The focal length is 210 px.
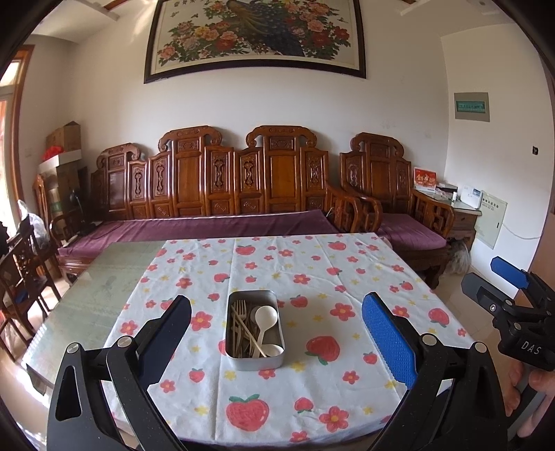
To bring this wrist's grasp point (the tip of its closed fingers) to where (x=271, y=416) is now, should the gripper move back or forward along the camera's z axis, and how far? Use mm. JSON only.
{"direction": "forward", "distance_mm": 156}

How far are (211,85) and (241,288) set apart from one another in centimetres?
148.6

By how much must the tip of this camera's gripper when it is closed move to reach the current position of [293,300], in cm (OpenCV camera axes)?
(4.7, 14.8, 46.0)

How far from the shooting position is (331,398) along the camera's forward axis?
31.8 cm

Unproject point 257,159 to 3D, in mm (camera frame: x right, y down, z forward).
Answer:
(-145, -559, 1476)

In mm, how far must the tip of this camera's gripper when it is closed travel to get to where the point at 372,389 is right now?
391

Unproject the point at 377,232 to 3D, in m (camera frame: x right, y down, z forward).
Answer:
(0.606, -0.023, 1.185)

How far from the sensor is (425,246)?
3.596 ft

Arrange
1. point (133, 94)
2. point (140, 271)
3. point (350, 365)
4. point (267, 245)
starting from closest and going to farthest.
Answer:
1. point (350, 365)
2. point (140, 271)
3. point (267, 245)
4. point (133, 94)

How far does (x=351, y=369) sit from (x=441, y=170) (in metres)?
2.196

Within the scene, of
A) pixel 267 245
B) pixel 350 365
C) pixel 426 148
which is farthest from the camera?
pixel 426 148

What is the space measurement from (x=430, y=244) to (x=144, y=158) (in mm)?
2200

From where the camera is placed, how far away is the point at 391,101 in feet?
4.500

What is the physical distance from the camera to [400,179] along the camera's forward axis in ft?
5.140

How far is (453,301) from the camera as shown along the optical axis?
4.028 ft

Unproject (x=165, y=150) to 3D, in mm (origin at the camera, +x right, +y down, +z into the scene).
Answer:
(-864, -659, 1392)

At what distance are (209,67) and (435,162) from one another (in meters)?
2.204

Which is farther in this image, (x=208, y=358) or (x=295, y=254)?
(x=295, y=254)

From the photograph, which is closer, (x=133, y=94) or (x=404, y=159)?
(x=133, y=94)

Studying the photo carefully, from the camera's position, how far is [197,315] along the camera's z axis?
0.520 m

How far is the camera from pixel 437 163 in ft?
5.284

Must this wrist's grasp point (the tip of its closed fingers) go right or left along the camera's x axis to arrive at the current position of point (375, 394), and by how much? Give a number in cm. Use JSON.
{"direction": "right", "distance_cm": 20.0}

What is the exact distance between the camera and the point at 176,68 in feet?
3.731

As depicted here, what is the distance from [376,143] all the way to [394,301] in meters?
1.400

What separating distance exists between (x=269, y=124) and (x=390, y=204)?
3.829ft

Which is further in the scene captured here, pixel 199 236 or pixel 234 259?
pixel 199 236

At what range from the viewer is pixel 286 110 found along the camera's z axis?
4.576 feet
